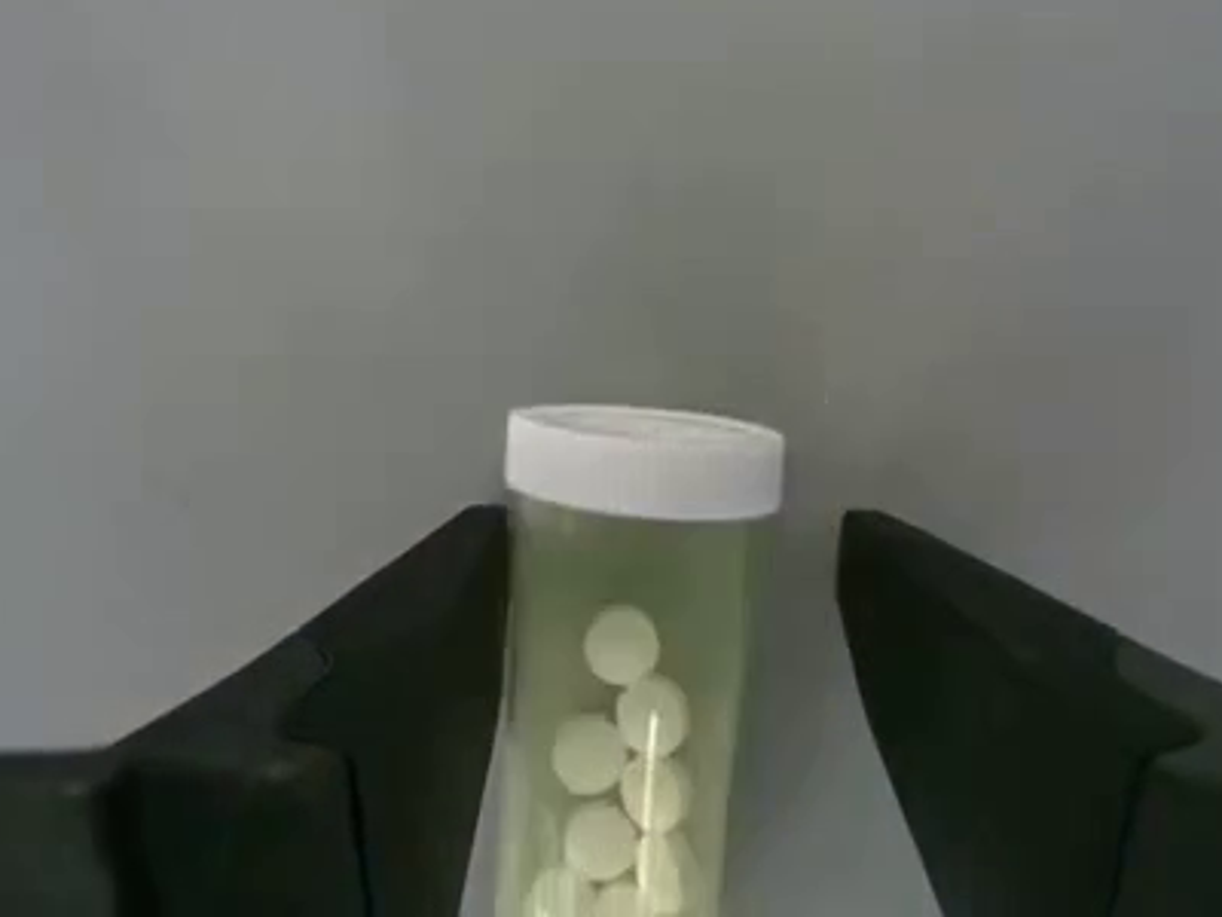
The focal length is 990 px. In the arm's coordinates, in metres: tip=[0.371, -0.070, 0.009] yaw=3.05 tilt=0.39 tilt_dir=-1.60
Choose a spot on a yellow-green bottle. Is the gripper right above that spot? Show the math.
Yellow-green bottle: pixel (633, 643)
Where the gripper would land: (680, 550)
Error right in the image ≈ -0.005 m
Error up in the image ≈ -0.009 m
Image right, in the arm's axes = (cos(yaw), sin(yaw)) = (cos(3.05), sin(3.05)) = (-0.996, 0.091)
Image up, in the arm's axes = (-sin(yaw), cos(yaw)) = (-0.091, -0.996)
Move = error right × image right + error up × image up = -0.005 × (-0.996, 0.091) + (-0.009) × (-0.091, -0.996) = (0.006, 0.009) m
Goal = tip + move = (0.371, -0.070) + (0.006, 0.009) = (0.377, -0.061) m
Distance to move = √(0.006² + 0.009²) = 0.011 m
Lined up (within 0.02 m)? 0.011 < 0.02, so yes
